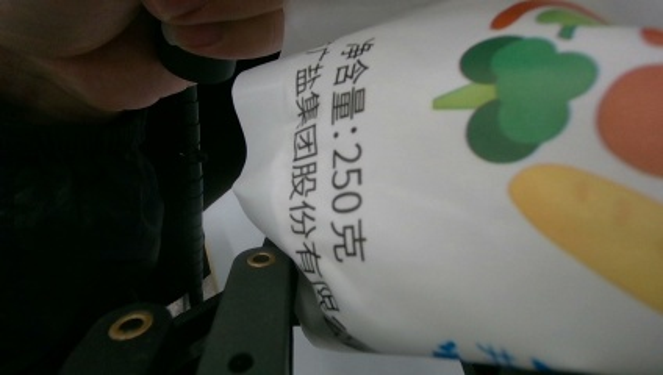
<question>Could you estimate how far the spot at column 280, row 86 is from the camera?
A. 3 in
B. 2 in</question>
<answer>A</answer>
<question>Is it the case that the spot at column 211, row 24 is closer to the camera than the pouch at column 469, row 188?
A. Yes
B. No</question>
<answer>B</answer>
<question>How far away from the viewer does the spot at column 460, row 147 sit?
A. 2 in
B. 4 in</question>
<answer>A</answer>
